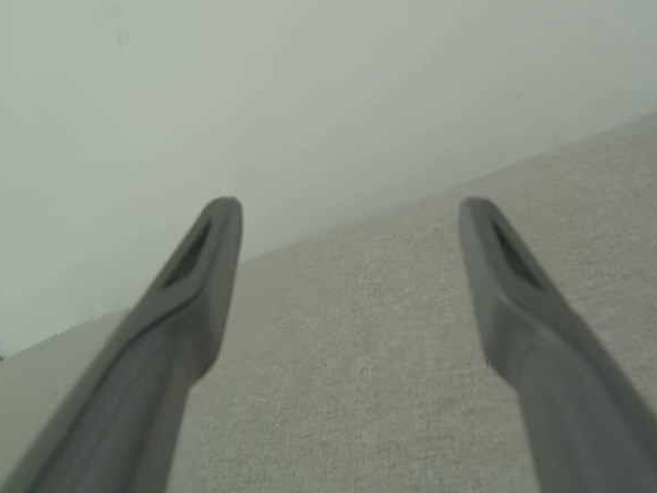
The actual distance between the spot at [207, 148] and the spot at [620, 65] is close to 49.9 cm.
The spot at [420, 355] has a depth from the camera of 31.9 cm.
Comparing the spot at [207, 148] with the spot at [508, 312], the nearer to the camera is the spot at [508, 312].
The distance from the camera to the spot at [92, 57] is 66.2 cm.
